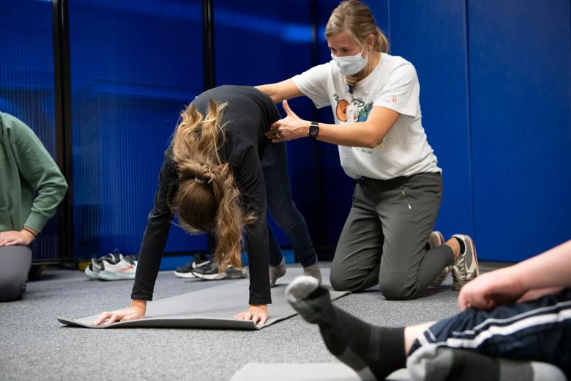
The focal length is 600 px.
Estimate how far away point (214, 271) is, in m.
3.096
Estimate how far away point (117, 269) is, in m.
3.258
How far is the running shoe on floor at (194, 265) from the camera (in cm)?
335.0
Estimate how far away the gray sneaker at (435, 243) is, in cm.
243.9
